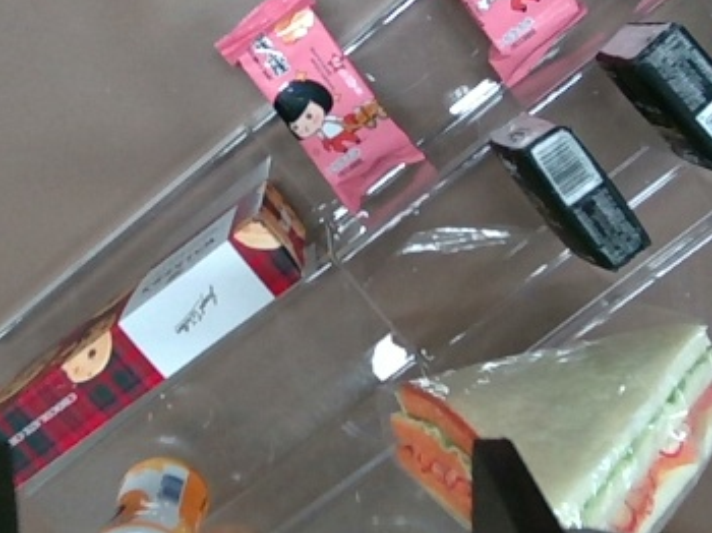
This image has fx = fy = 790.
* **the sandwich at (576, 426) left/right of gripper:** right
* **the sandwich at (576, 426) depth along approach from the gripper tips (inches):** 5.2
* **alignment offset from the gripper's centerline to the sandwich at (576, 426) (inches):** 4.5 to the right, 2.3 down
